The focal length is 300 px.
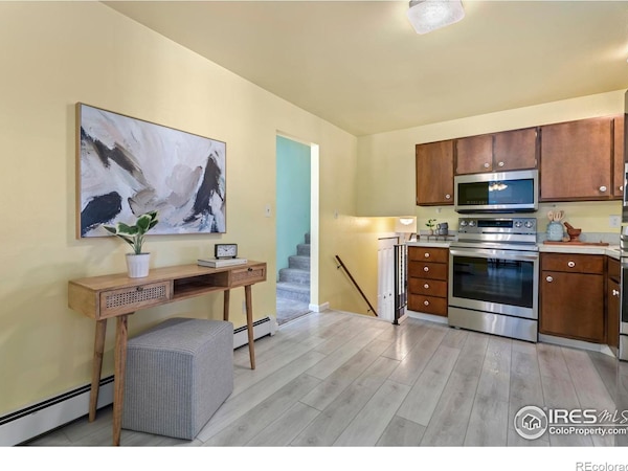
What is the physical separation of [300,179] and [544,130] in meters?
3.49

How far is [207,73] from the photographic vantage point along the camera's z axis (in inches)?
94.4

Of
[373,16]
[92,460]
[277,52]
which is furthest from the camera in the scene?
[277,52]

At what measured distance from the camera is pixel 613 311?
2451mm

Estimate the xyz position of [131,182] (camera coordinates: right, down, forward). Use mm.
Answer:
(-1192, -344, 1895)

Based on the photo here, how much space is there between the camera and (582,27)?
1989mm

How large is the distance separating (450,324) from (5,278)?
368cm

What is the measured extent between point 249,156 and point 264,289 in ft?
4.33

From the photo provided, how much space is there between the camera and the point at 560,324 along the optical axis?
282 centimetres

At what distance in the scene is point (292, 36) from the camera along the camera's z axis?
207cm

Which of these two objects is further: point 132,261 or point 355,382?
point 355,382

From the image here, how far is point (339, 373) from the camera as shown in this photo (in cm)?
226

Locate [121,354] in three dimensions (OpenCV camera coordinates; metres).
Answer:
(-0.97, 0.60, 1.46)

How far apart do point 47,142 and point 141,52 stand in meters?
0.88

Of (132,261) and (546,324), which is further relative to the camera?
(546,324)

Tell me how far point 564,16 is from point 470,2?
2.14 feet

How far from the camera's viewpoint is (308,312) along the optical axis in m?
3.76

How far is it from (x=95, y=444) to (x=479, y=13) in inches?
129

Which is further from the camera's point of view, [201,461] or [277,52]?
[277,52]

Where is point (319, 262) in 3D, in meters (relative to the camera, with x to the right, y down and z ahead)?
(0.07, 0.34, 3.79)

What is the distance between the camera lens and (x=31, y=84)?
4.97ft

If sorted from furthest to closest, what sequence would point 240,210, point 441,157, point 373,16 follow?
point 441,157 → point 240,210 → point 373,16

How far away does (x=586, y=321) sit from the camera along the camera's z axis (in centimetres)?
270
